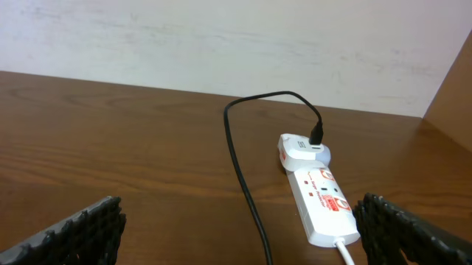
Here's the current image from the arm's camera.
> Operator question: how far should I jog the arm left/right and up/down to center on the white adapter at (328,220)?
right by 112 mm, then down by 144 mm
> How far forward until the jaws are level with the white adapter at (328,220)?
143 mm
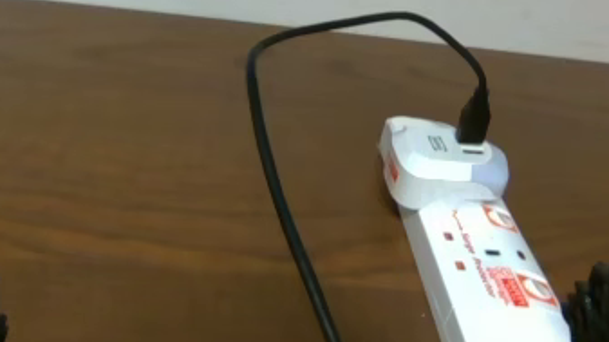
> Operator question: how far should I jog the arm left/right and up/down to center on the white adapter at (503,330)?
right by 112 mm, then down by 144 mm
> How far forward until the jaws are level with the white adapter at (503,330)?
143 mm
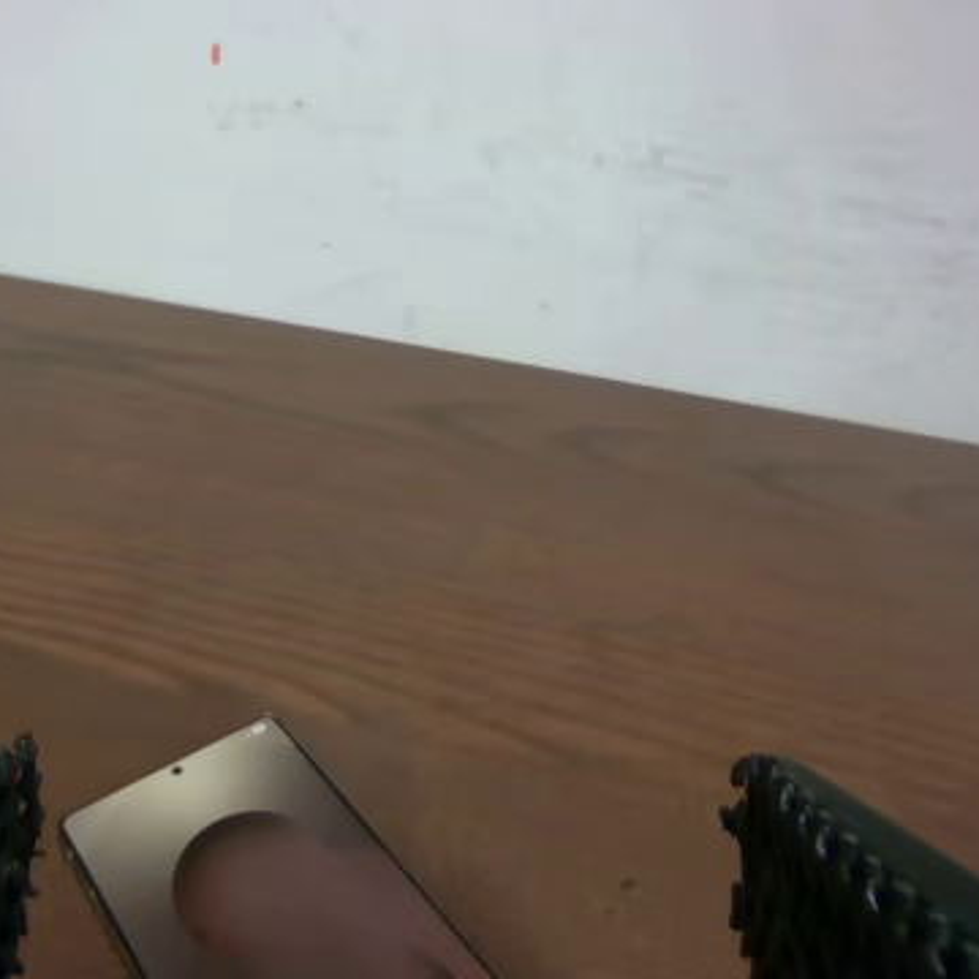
> Operator question: how far should I jog the arm left/right and up/down to center on the phone?
left by 47 mm, then down by 146 mm
> How far forward until the jaws are level with the phone?
111 mm
